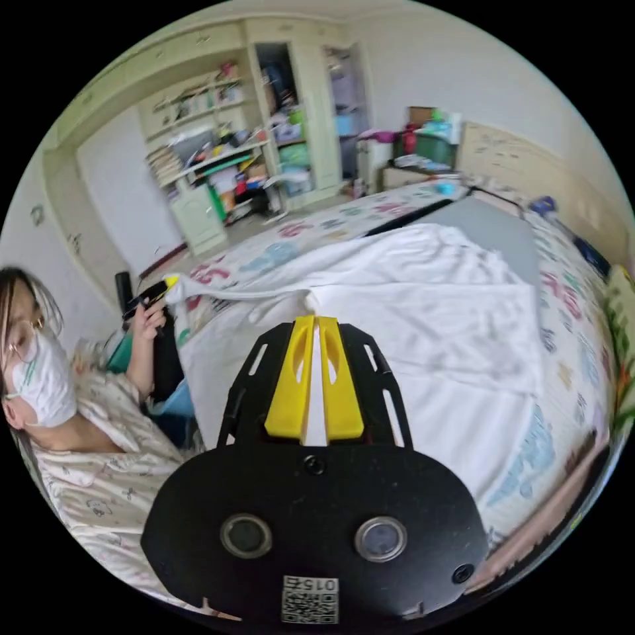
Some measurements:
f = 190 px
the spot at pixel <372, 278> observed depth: 43.9 centimetres
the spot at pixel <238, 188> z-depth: 226.6 centimetres
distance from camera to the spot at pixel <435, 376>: 27.6 centimetres
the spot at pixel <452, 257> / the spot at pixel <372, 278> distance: 28.6 centimetres
